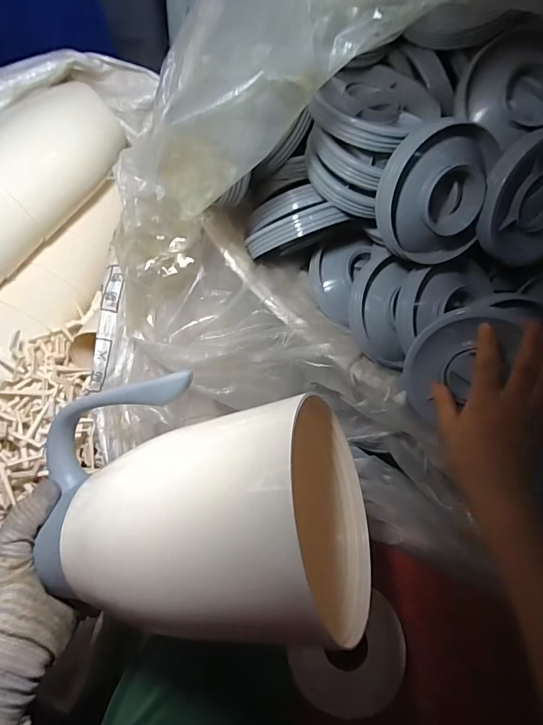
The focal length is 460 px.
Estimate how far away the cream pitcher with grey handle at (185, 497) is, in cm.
33.4
